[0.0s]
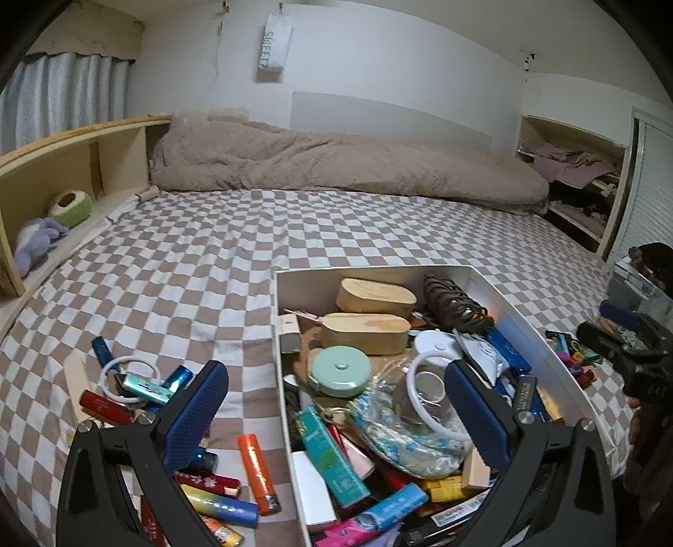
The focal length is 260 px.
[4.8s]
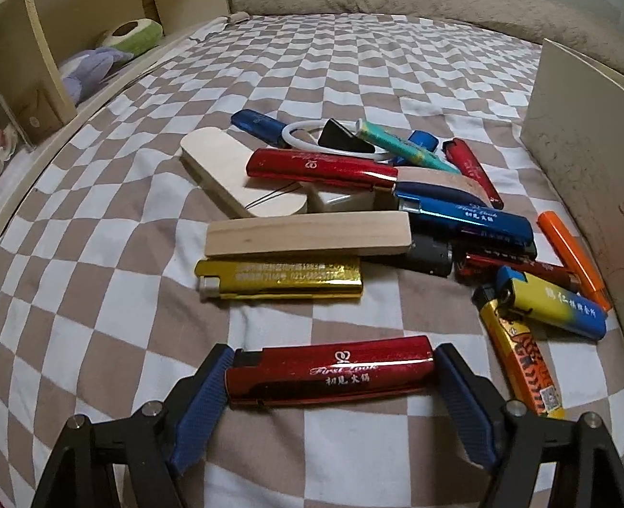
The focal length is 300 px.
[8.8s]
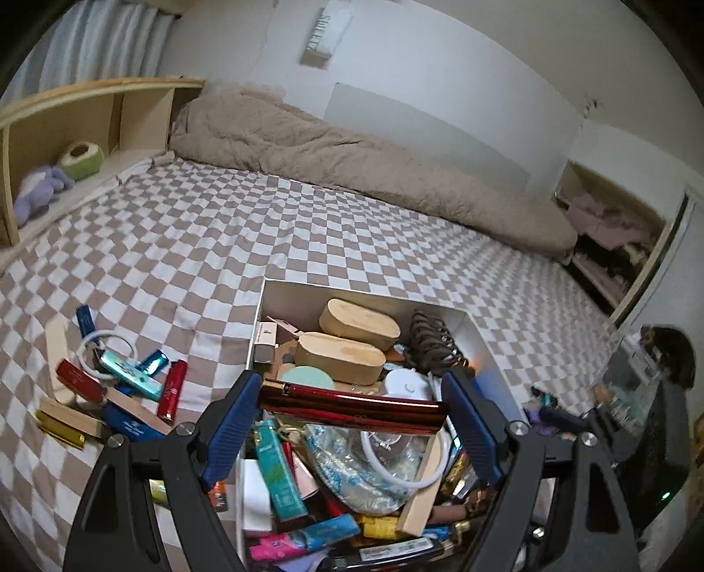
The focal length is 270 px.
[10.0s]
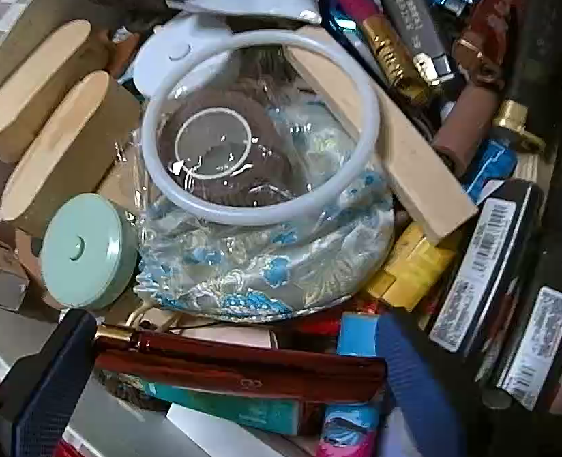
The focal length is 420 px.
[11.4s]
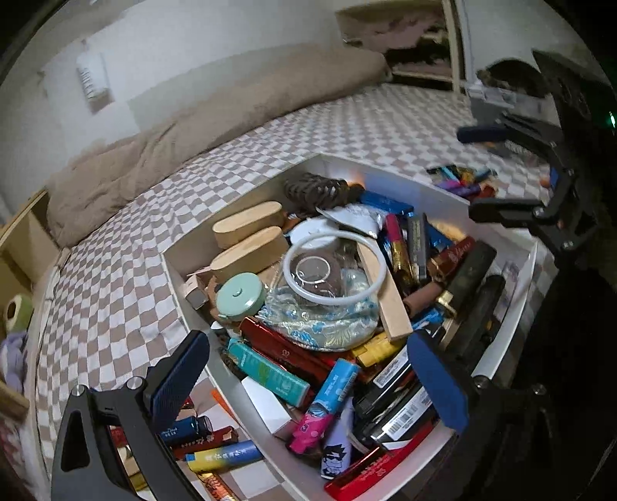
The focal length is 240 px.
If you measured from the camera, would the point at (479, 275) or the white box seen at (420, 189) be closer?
the point at (479, 275)

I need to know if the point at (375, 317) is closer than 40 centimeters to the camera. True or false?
true

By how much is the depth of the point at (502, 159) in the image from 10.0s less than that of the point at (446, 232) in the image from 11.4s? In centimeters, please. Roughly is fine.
8 centimeters

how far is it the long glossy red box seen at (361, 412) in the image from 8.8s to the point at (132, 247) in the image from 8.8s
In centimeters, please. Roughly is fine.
50 centimeters

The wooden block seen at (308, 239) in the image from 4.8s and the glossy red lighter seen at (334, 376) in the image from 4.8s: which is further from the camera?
the wooden block

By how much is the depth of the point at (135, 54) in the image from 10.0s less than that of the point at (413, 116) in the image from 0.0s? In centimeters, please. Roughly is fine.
86 centimeters

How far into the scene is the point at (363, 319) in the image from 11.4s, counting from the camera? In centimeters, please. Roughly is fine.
17 centimeters

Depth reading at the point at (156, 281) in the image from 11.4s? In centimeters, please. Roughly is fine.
39 centimeters

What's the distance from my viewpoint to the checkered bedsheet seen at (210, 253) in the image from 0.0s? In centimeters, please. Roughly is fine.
49 centimeters

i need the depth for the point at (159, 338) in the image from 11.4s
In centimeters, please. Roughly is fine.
30 centimeters

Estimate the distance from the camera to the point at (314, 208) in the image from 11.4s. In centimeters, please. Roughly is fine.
26 centimeters

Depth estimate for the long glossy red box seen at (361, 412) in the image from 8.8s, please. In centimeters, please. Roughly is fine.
11 centimeters

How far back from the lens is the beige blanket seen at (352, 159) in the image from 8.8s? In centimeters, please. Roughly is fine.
90 centimeters

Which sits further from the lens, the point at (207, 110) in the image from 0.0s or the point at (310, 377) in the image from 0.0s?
the point at (207, 110) in the image from 0.0s

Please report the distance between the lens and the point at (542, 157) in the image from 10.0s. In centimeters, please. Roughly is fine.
14 centimeters

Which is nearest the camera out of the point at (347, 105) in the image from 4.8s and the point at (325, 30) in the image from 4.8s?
the point at (347, 105) in the image from 4.8s

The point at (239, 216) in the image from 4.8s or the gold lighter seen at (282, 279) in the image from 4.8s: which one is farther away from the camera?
the point at (239, 216) in the image from 4.8s

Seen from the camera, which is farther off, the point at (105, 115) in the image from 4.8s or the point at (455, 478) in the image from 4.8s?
the point at (105, 115) in the image from 4.8s

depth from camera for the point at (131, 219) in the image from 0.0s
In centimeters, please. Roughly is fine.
56 centimeters

